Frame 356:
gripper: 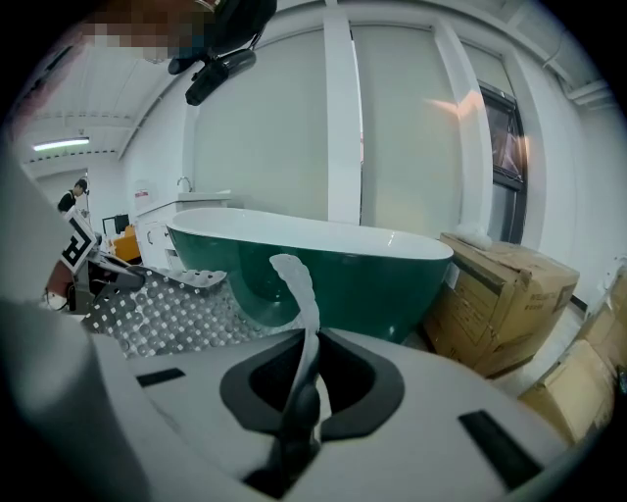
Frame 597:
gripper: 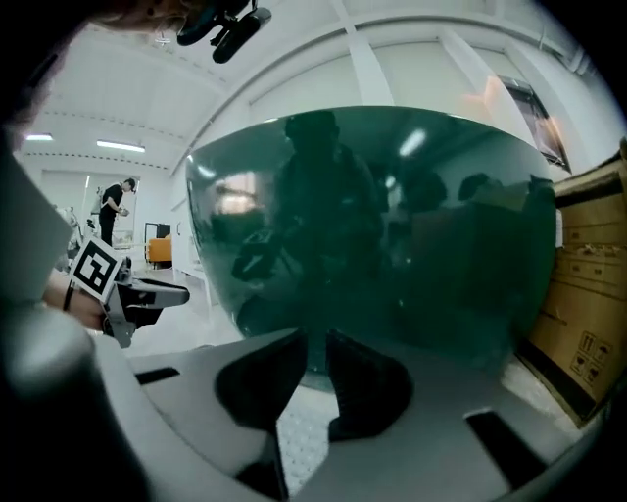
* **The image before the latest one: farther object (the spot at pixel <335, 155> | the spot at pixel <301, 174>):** the spot at pixel <301, 174>
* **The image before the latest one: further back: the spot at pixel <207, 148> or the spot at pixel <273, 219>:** the spot at pixel <207, 148>
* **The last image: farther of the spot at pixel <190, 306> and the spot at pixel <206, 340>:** the spot at pixel <190, 306>
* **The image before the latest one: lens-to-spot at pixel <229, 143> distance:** 44.8 inches
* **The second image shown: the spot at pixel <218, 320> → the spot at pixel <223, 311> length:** 4.1 inches
